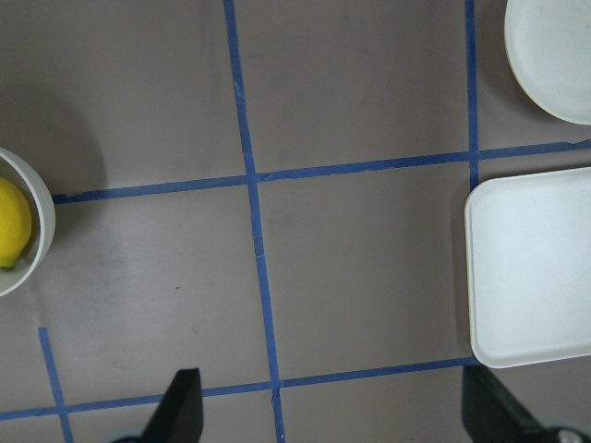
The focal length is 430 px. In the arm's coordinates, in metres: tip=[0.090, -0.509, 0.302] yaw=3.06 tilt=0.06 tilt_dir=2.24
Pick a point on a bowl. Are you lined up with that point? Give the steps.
Bowl: pixel (9, 159)
Where the gripper would land: (298, 237)
Error right in the picture ≈ -0.249 m
Error up in the picture ≈ 0.088 m
Picture right, in the arm's axes = (cos(yaw), sin(yaw)) = (cos(3.06), sin(3.06)) = (-0.997, 0.082)
Picture up, in the arm's axes = (-sin(yaw), cos(yaw)) = (-0.082, -0.997)
Move = error right * picture right + error up * picture up = -0.249 * (-0.997, 0.082) + 0.088 * (-0.082, -0.997) = (0.241, -0.108) m
Target = tip + move = (0.090, -0.509) + (0.241, -0.108) = (0.331, -0.617) m
Length of the move = sqrt(0.241^2 + (-0.108)^2) = 0.264 m
Lined up (within 0.02 m)? 0.264 >= 0.02, so no
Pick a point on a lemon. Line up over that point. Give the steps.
Lemon: pixel (15, 211)
Where the gripper would land: (298, 237)
Error right in the picture ≈ -0.268 m
Error up in the picture ≈ 0.039 m
Picture right, in the arm's axes = (cos(yaw), sin(yaw)) = (cos(3.06), sin(3.06)) = (-0.997, 0.082)
Picture up, in the arm's axes = (-sin(yaw), cos(yaw)) = (-0.082, -0.997)
Move = error right * picture right + error up * picture up = -0.268 * (-0.997, 0.082) + 0.039 * (-0.082, -0.997) = (0.264, -0.061) m
Target = tip + move = (0.090, -0.509) + (0.264, -0.061) = (0.354, -0.570) m
Length of the move = sqrt(0.264^2 + (-0.061)^2) = 0.271 m
Lined up before moving (within 0.02 m)? 0.271 >= 0.02, so no
